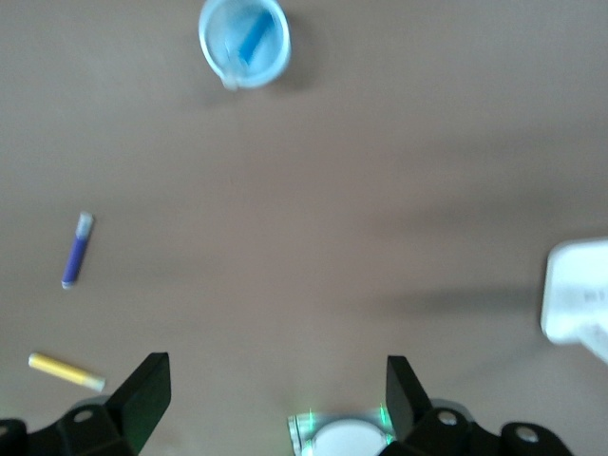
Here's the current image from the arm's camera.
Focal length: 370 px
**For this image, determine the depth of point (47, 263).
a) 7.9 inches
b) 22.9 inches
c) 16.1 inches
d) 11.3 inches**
b) 22.9 inches

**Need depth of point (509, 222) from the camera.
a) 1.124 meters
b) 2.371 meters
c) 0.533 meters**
c) 0.533 meters

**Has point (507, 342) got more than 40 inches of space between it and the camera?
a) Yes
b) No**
b) No

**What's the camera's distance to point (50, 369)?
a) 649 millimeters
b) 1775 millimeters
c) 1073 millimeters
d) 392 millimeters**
a) 649 millimeters

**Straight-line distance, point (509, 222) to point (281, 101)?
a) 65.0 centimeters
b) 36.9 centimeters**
b) 36.9 centimeters

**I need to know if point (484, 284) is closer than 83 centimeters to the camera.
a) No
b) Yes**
b) Yes

